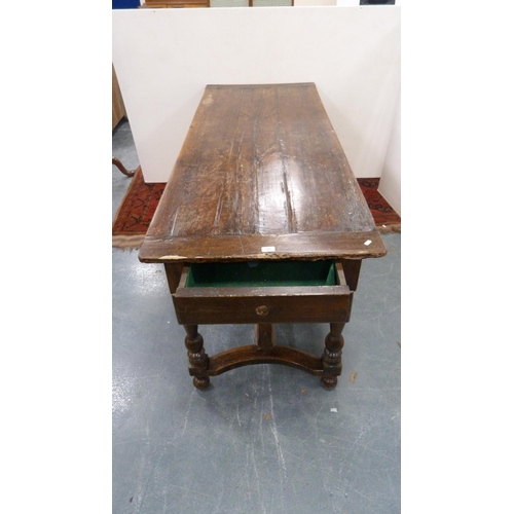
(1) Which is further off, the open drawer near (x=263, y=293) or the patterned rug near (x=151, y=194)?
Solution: patterned rug
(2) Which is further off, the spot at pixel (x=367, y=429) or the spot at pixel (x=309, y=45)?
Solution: spot at pixel (x=309, y=45)
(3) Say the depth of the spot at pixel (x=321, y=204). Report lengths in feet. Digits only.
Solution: 5.3
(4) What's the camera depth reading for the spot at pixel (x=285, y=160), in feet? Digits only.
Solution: 6.0
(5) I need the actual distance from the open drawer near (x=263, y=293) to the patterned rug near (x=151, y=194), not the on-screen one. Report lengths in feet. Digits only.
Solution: 6.4
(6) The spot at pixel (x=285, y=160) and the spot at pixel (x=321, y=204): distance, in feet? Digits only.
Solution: 1.1
